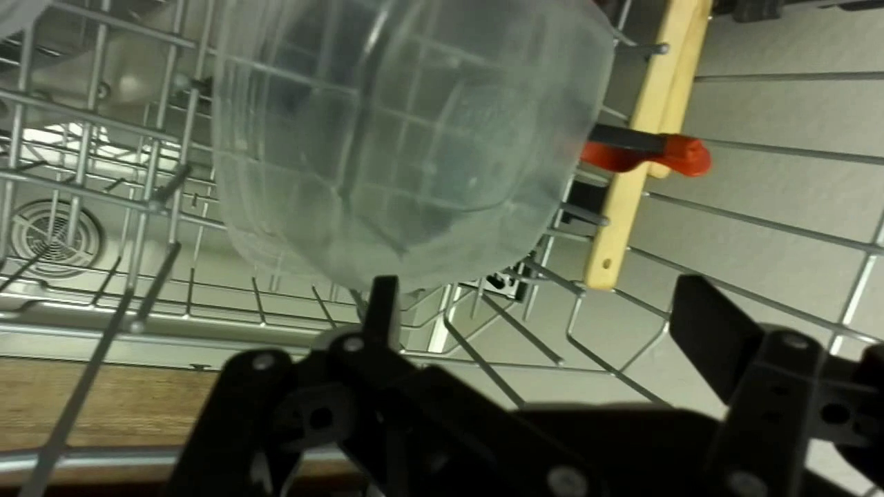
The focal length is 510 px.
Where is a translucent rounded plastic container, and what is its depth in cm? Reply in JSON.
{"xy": [414, 152], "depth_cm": 19.4}
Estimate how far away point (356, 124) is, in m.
0.18
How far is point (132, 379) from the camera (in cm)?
77.2
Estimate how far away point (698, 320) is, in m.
0.15
